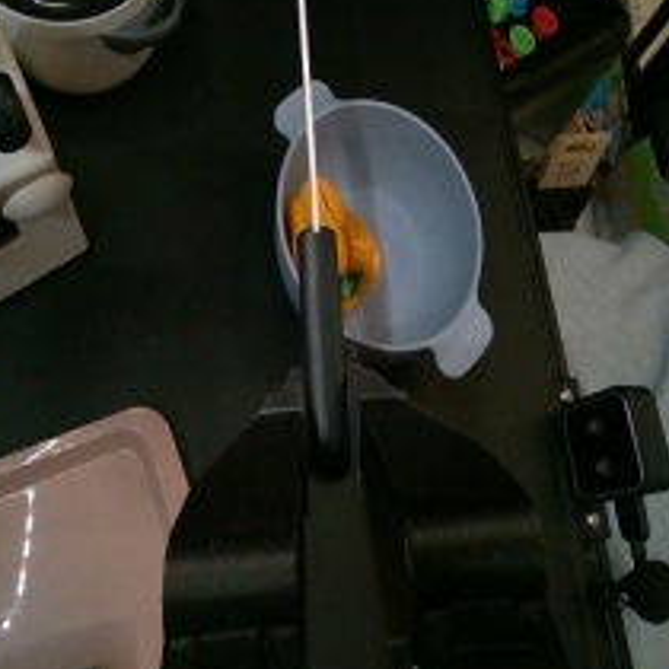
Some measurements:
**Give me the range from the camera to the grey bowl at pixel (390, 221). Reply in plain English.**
The grey bowl at pixel (390, 221) sits 31.4 cm from the camera.

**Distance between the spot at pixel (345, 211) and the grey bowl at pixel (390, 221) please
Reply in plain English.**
The distance of the spot at pixel (345, 211) from the grey bowl at pixel (390, 221) is about 4.9 cm.

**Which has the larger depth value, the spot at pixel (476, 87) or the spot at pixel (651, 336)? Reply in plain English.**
Depth comparison of the spot at pixel (476, 87) and the spot at pixel (651, 336): the farther is the spot at pixel (651, 336).

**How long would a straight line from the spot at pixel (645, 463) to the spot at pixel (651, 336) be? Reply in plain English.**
The real-world distance between the spot at pixel (645, 463) and the spot at pixel (651, 336) is approximately 27.3 cm.

